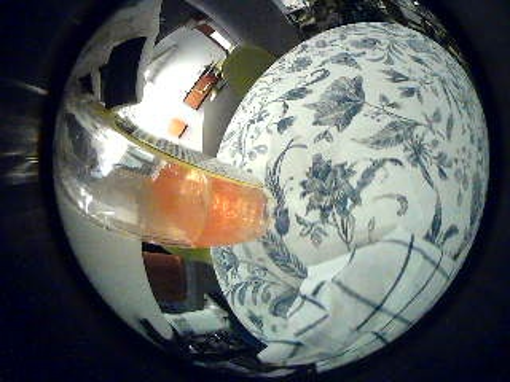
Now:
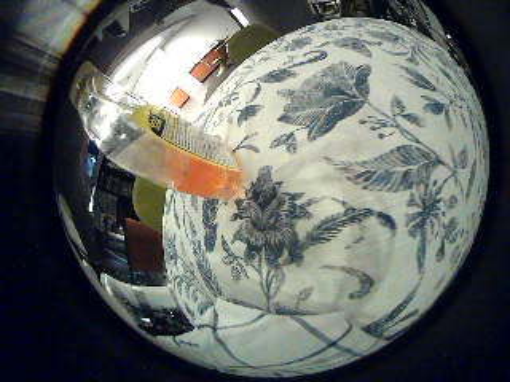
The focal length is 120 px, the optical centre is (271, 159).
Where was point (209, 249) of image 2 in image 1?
[283, 232]
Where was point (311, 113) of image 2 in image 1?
[334, 116]
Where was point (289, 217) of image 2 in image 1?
[343, 177]
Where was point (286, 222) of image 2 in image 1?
[342, 181]
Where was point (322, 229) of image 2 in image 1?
[365, 177]
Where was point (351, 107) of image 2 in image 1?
[357, 107]
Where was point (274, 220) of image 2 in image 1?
[335, 183]
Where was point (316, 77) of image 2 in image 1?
[328, 91]
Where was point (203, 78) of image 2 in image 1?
[197, 105]
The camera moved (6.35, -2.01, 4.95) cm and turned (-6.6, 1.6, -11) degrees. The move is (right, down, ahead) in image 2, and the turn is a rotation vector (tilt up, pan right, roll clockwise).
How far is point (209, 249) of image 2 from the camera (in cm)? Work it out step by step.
Match in image 1: (283, 232)
Lens distortion: too large to triangulate
Estimated depth ≈ 10.3 cm
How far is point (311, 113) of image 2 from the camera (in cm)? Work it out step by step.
Match in image 1: (334, 116)
Lens distortion: too large to triangulate
Estimated depth ≈ 10.6 cm
